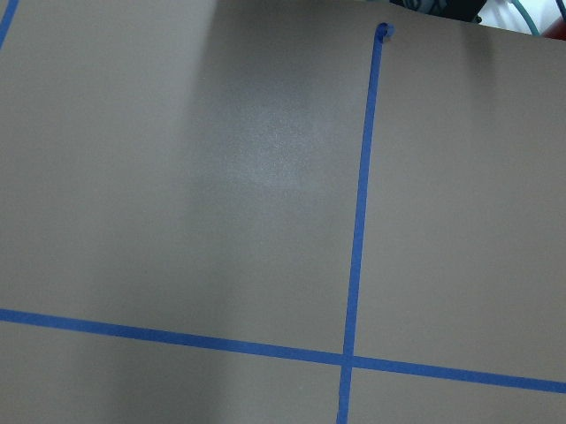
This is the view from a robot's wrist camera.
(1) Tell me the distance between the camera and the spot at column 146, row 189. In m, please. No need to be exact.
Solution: From the look of it, the spot at column 146, row 189 is 0.40 metres from the camera.
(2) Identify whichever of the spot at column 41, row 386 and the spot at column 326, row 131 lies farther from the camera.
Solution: Of the spot at column 41, row 386 and the spot at column 326, row 131, the one with the larger depth is the spot at column 326, row 131.
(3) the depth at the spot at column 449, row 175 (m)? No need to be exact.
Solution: From where the picture was taken, the spot at column 449, row 175 is about 0.43 metres away.
